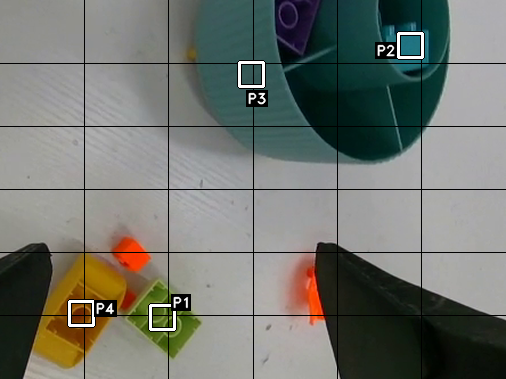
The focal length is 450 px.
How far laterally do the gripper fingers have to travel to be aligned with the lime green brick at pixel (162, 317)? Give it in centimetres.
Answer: Left by 1.5 cm
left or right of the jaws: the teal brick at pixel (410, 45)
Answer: Right
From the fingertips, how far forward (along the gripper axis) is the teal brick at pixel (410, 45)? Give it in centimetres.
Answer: 12.7 cm
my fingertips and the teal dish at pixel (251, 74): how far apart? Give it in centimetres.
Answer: 11.8 cm
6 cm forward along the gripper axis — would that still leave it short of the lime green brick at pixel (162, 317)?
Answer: No
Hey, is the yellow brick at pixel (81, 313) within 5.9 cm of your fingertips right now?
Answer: No
